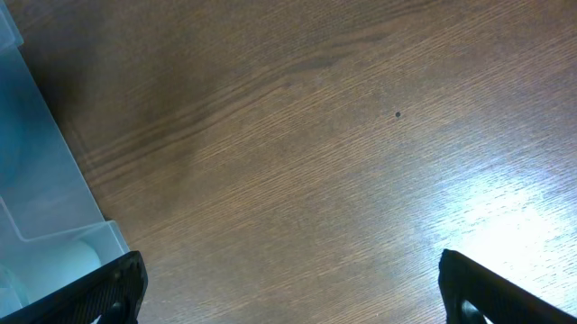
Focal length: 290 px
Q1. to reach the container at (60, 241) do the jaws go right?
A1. no

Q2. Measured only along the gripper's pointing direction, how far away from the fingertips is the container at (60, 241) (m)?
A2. 0.138 m

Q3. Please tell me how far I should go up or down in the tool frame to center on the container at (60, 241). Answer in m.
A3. down 0.107 m

